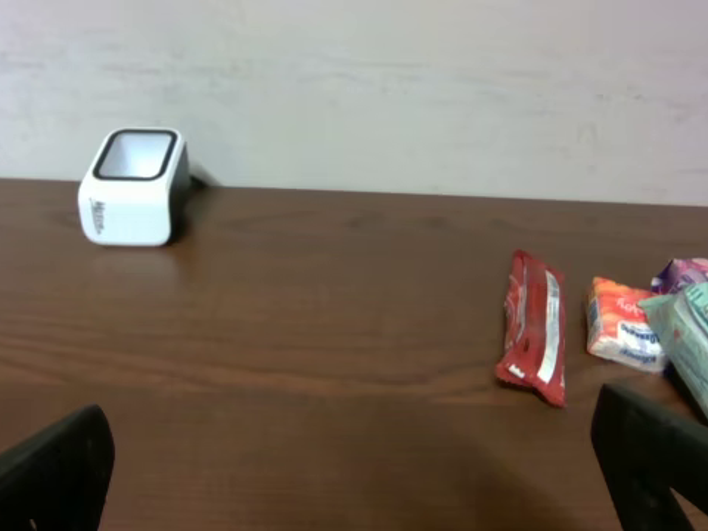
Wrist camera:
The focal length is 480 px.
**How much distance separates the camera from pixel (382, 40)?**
Around 523 millimetres.

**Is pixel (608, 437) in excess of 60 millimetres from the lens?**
Yes.

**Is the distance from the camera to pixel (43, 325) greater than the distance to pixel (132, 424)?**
Yes.

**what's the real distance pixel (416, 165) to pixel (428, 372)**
Around 324 millimetres.

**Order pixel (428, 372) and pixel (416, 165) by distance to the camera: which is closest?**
Pixel (428, 372).

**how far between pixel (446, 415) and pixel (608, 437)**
Around 238 millimetres.

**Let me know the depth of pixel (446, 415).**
Around 315 millimetres.

